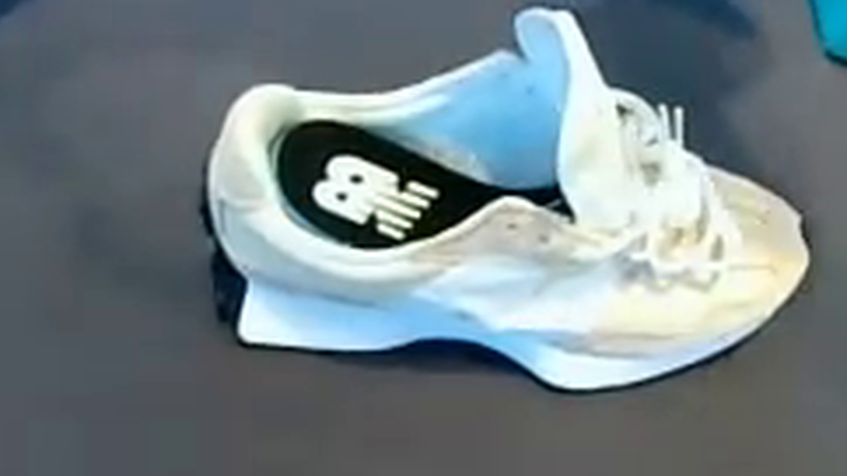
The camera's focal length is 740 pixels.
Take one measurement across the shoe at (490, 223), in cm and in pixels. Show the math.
Real span: about 21.5 cm
Opposite edges: (243, 294), (704, 162)
Apparent span = sqrt((704 - 243)^2 + (294 - 162)^2) = 480 px
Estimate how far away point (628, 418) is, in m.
0.355
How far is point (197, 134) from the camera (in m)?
0.388
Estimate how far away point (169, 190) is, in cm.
37.3
